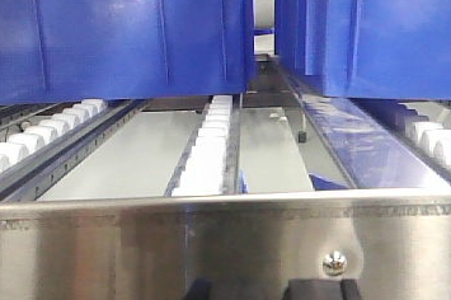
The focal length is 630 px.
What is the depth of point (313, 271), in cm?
22.1
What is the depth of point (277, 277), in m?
0.225
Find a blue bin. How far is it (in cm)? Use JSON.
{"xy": [59, 20], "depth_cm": 68.5}
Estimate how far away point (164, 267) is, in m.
0.224
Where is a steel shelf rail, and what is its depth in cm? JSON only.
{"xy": [37, 173], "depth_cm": 44.0}
